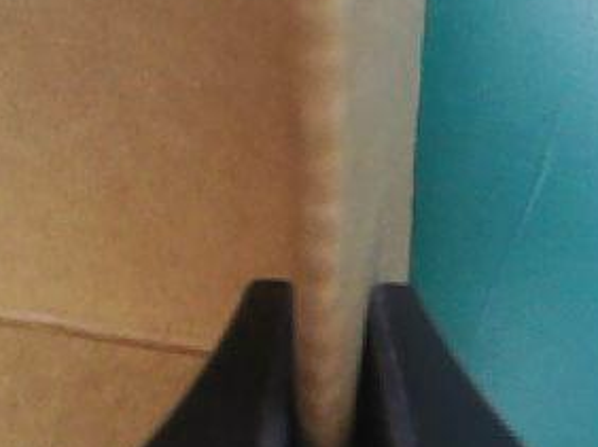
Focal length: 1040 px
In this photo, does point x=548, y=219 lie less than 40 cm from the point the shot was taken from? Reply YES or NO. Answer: YES
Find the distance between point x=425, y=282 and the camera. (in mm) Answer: about 230 mm
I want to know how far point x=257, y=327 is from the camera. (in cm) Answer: about 10.9 cm
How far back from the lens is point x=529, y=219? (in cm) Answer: about 22.2 cm
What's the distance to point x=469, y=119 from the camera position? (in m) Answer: about 0.222 m
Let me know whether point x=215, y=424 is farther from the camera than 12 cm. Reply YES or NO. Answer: NO
